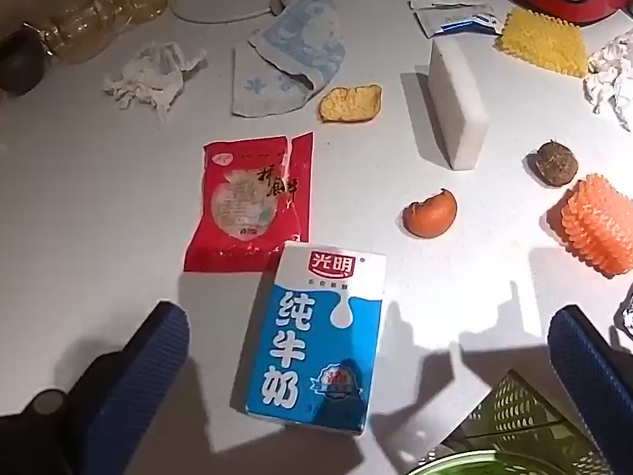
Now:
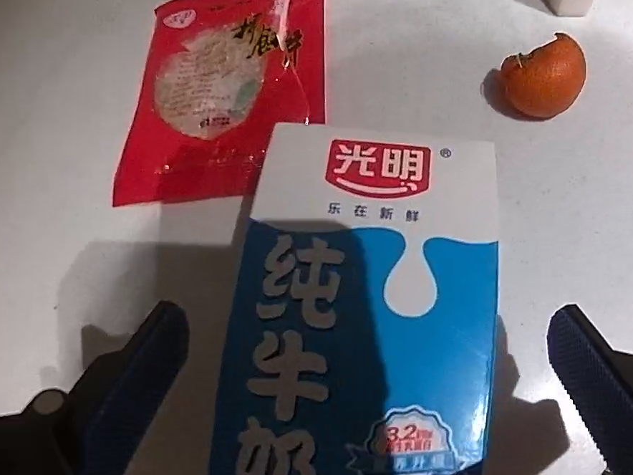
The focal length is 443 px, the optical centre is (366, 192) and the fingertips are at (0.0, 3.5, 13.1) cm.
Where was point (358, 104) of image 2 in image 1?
[326, 228]
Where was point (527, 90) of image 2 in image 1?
[419, 223]
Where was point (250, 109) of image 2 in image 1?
[268, 226]
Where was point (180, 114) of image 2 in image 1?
[228, 224]
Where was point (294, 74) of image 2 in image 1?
[293, 208]
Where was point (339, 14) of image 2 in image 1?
[320, 169]
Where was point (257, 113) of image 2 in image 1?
[272, 229]
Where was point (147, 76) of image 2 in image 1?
[205, 197]
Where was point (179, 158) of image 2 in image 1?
[228, 249]
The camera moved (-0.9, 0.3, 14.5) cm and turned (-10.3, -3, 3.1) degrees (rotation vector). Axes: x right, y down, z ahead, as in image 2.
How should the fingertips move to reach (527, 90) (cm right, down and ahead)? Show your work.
Match in image 1: (419, 223)
Lens distortion: too large to triangulate
Depth ≈ 15.3 cm
Right of the camera ≈ 6.0 cm
Down from the camera ≈ -3.7 cm
Offset = (right, down, depth) - fingertips = (6.0, -3.7, 15.3) - (0.0, 3.5, 13.1) = (6.0, -7.2, 2.2) cm
Would closing now pinch that exact spot? no
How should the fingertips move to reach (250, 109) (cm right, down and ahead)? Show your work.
Match in image 1: (268, 226)
Lens distortion: small
Without the rotation = (268, 226) rotated by (10.3, 3, -3.1) degrees = (292, 151)
Parallax in x = 292 - 250 = 42 px
Pixels from centre = 292 - 366 = -74 px
Depth = (focal length · move right - pixels from centre · move ahead) / parallax = (443 · (-0.9) - (-74) · 14.5) / 42 = (-398.7 - (-1073)) / 42 = 674.3 / 42 = 16.1 cm
Right of the camera ≈ -4.4 cm
Down from the camera ≈ -3.1 cm
Offset = (right, down, depth) - fingertips = (-4.4, -3.1, 16.1) - (0.0, 3.5, 13.1) = (-4.4, -6.6, 3.0) cm
Would closing now pinch that exact spot? no
